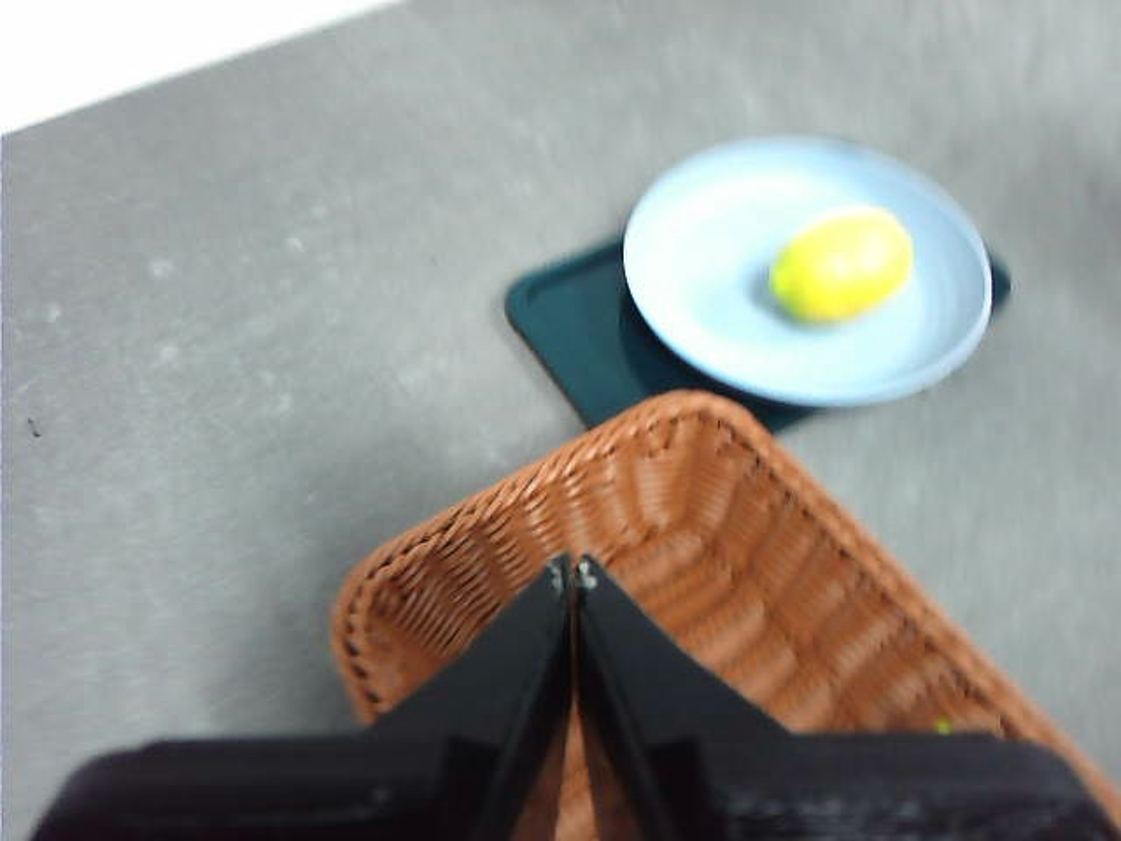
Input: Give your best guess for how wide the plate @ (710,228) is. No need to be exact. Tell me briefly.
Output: The span of the plate @ (710,228) from edge to edge is 201 mm.
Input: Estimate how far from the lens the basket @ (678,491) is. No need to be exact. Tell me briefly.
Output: Measured from the camera, the basket @ (678,491) is 376 mm away.
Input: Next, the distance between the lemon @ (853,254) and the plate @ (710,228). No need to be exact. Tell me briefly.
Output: Measured in 3D, the distance from the lemon @ (853,254) to the plate @ (710,228) is 117 mm.
